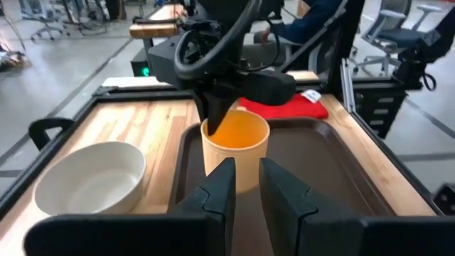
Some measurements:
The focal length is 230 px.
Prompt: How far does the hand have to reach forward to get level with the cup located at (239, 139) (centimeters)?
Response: 21.7 cm ahead.

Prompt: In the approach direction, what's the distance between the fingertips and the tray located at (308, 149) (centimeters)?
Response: 36.8 cm more.

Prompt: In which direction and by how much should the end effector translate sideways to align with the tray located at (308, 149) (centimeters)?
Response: About 16.5 cm right, I think.

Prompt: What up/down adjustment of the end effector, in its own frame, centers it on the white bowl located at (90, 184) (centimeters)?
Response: Move 19.3 cm down.

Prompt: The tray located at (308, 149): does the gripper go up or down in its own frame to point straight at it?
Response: Shift down.

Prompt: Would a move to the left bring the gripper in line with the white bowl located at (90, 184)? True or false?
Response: True

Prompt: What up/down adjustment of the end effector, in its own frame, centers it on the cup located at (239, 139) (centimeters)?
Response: Move the gripper 7.4 cm down.

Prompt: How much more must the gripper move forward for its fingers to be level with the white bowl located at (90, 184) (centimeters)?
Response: 27.9 cm more.

